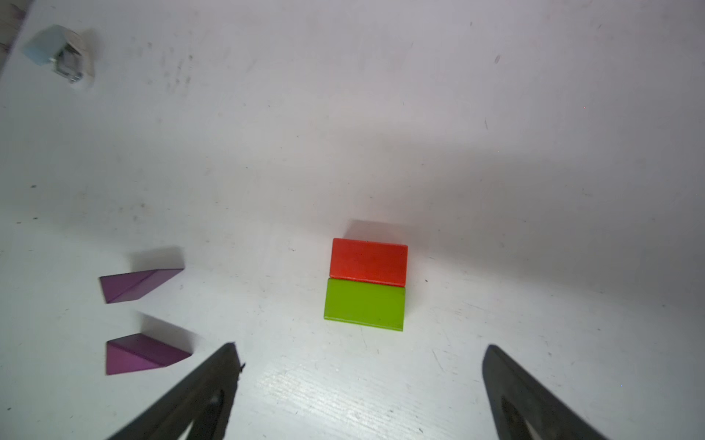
Q1. The green brick seen at x=358, y=303: still ahead of the fingertips after they advance 10 cm in the direction they face? Reply YES or NO.
A1. NO.

